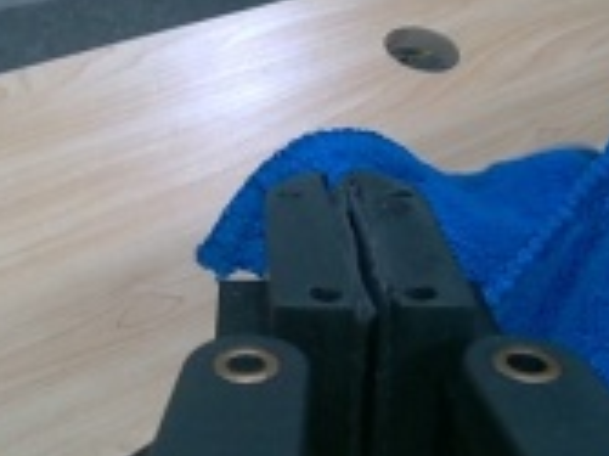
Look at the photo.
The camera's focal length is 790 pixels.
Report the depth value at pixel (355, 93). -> about 47.2 cm
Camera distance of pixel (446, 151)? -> about 44.7 cm
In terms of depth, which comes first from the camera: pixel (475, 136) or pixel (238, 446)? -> pixel (238, 446)
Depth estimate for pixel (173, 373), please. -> about 32.6 cm
